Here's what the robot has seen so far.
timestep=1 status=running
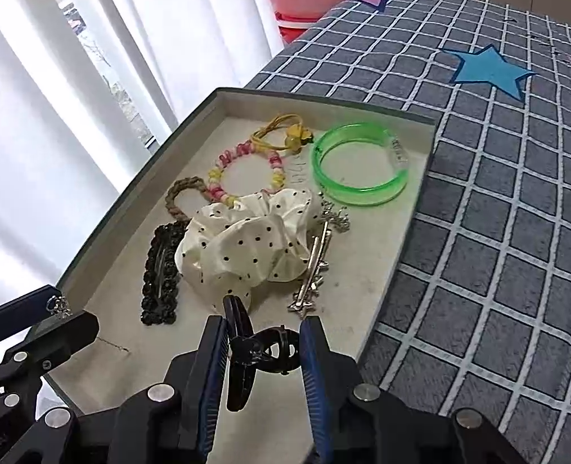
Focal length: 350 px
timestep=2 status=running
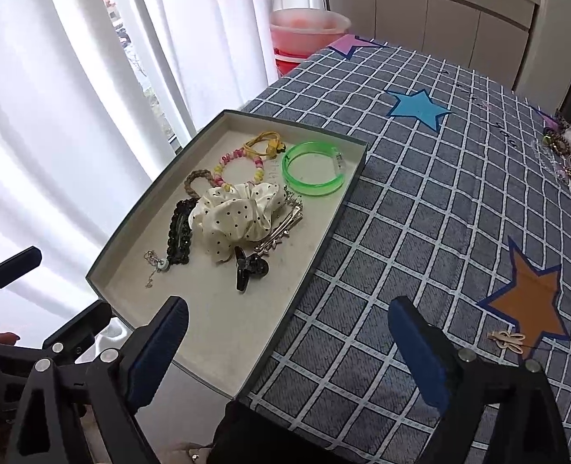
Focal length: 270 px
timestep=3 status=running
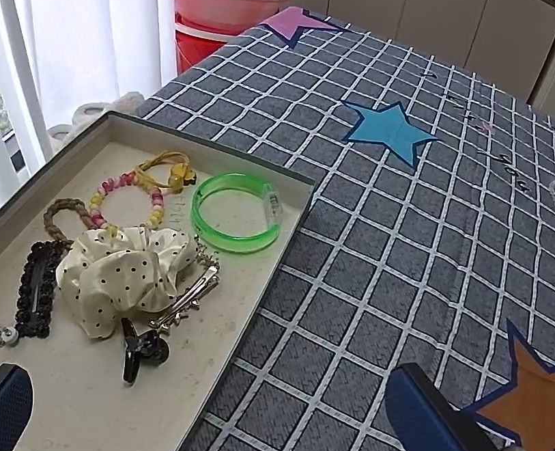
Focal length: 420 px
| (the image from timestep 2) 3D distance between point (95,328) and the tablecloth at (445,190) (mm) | 362 |
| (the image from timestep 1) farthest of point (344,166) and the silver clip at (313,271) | point (344,166) |
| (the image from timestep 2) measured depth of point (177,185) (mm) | 328 |
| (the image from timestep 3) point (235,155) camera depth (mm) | 361 |
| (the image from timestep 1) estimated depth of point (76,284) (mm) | 234 |
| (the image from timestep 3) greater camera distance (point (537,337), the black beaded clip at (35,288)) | point (537,337) |
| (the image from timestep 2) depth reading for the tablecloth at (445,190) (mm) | 280 |
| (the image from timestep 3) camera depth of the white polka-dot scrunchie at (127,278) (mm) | 251 |
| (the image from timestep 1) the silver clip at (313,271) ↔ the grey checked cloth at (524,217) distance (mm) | 165 |
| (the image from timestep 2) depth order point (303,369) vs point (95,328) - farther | point (303,369) |
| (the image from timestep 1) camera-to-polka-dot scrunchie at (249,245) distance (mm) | 194 |
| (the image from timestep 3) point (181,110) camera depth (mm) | 444 |
